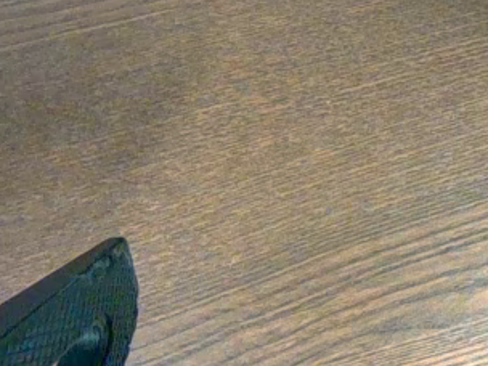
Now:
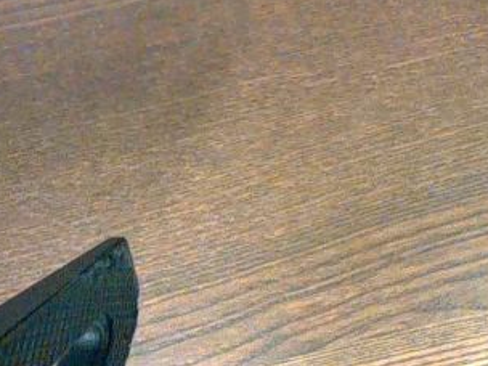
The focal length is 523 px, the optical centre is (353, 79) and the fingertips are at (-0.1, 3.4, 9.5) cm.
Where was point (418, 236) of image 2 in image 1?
[373, 259]
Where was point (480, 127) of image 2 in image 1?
[432, 149]
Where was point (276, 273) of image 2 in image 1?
[234, 301]
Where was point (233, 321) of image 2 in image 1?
[190, 353]
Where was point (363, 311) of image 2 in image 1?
[321, 335]
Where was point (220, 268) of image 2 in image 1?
[177, 299]
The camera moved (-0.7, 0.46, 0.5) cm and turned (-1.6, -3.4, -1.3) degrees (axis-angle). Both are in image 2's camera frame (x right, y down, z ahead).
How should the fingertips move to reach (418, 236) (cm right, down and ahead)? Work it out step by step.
Same point in image 1: (373, 259)
Lens distortion: small
With the camera's turn undone = (373, 259) rotated by (1.6, 3.4, 1.3) degrees = (400, 244)
Parallax in x = 400 - 418 = -18 px
Pixels from centre = 400 - 353 = 47 px
Depth = (focal length · move right - pixels from centre · move ahead) / parallax = (523 · (-0.7) - 47 · 0.5) / (-18) = (-366.1 - 23.5) / (-18) = -389.6 / (-18) = 21.6 cm
Right of the camera = (x - centre x) · depth / focal length = (418 - 353) · 21.6 / 523 = 2.7 cm
Down from the camera = (y - centre y) · depth / focal length = (236 - 79) · 21.6 / 523 = 6.5 cm
From the fingertips = (right, down, depth) - fingertips = (2.7, 6.5, 21.6) - (-0.1, 3.4, 9.5) = (2.8, 3.1, 12.1) cm
Would the fingertips close on that exact spot? no
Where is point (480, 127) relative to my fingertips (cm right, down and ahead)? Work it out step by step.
Same point in image 1: (432, 149)
Lens distortion: small
With the camera's turn undone = (432, 149) rotated by (1.6, 3.4, 1.3) degrees = (462, 137)
Parallax in x = 462 - 480 = -18 px
Pixels from centre = 462 - 353 = 109 px
Depth = (focal length · move right - pixels from centre · move ahead) / parallax = (523 · (-0.7) - 109 · 0.5) / (-18) = (-366.1 - 54.5) / (-18) = -420.6 / (-18) = 23.4 cm
Right of the camera = (x - centre x) · depth / focal length = (480 - 353) · 23.4 / 523 = 5.7 cm
Down from the camera = (y - centre y) · depth / focal length = (127 - 79) · 23.4 / 523 = 2.1 cm
From the fingertips = (right, down, depth) - fingertips = (5.7, 2.1, 23.4) - (-0.1, 3.4, 9.5) = (5.8, -1.3, 13.9) cm
Would the fingertips close on that exact spot? no
